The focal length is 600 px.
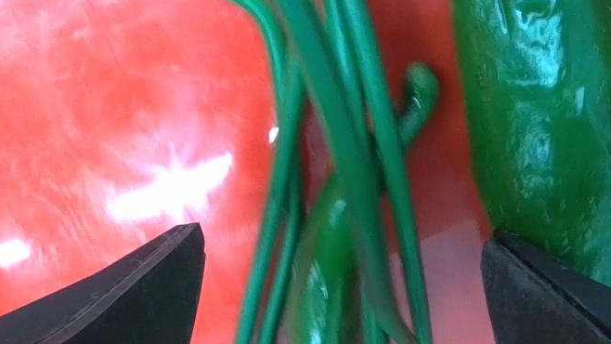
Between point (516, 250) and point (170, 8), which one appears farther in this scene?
point (170, 8)

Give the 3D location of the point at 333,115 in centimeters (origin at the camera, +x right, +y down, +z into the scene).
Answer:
(0.7, -1.3, 14.1)

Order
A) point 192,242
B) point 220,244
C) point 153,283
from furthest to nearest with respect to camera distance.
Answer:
point 220,244
point 192,242
point 153,283

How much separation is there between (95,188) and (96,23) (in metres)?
0.050

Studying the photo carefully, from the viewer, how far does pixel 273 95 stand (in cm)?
17.0

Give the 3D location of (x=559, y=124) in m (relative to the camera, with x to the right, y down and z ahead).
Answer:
(0.055, -0.010, 0.125)

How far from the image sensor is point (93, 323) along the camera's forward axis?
9.0cm

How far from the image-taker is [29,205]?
0.193 m

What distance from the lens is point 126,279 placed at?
11.0cm

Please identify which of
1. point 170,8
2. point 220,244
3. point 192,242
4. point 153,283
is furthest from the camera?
point 220,244

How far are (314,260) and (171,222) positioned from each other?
0.057 m

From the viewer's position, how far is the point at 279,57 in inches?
6.38

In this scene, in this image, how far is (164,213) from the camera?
0.619ft

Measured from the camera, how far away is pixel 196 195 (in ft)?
0.607

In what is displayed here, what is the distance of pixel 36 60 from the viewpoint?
17.5cm

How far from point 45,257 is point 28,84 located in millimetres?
57

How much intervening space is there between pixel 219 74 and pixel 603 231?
0.107 m

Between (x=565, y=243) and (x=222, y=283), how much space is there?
0.109 m

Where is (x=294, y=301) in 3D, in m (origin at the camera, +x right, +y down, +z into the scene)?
(-0.003, 0.035, 0.162)

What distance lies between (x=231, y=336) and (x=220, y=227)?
0.041m

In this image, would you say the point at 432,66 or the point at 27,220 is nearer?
the point at 432,66

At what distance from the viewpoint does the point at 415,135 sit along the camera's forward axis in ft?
0.540
